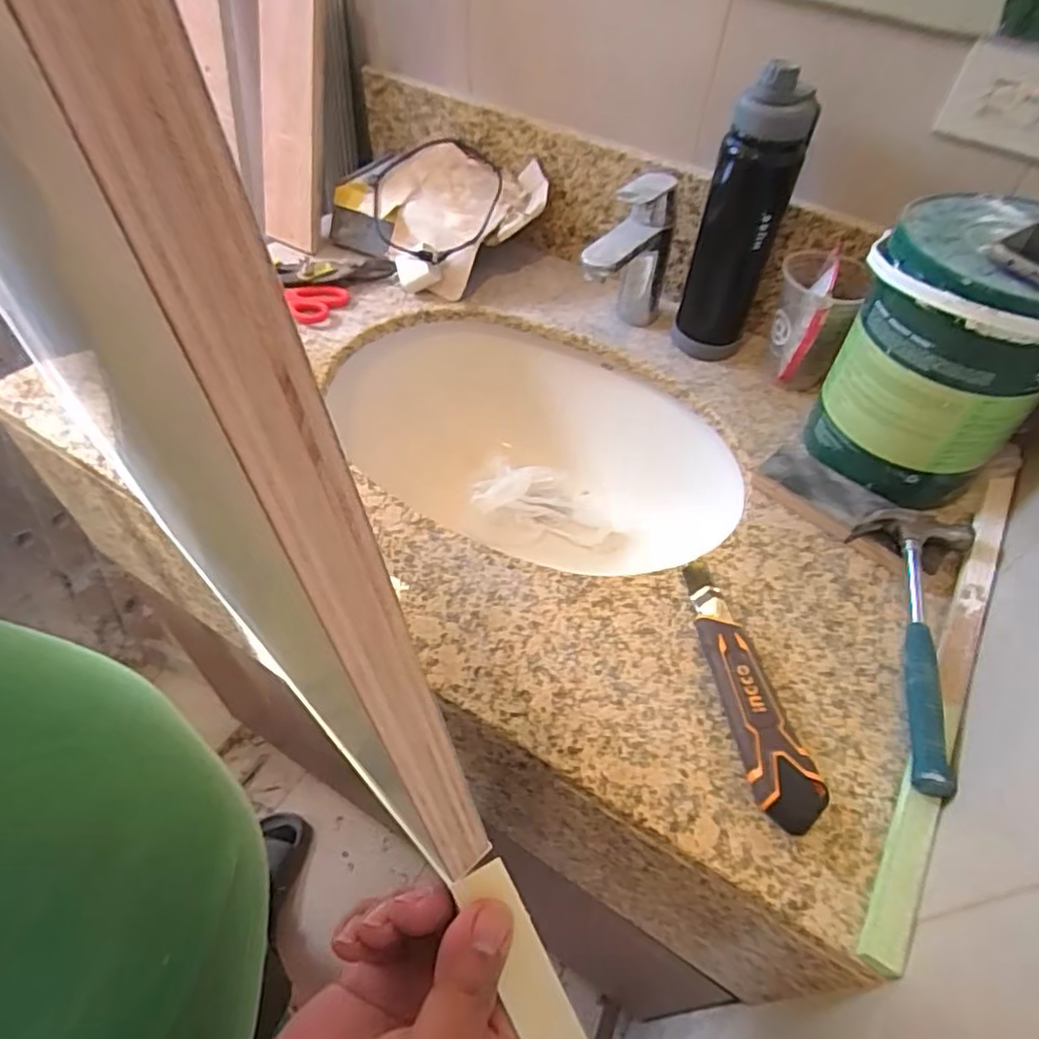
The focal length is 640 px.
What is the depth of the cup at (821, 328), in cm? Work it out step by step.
Edges: (833, 249), (807, 391)
True size: about 15.4 cm
Apparent size = sqrt((833 - 807)^2 + (391 - 249)^2) = 144 px
Depth = focal length * true size / apparent size = 640 * 15.4 / 144 = 68.4 cm
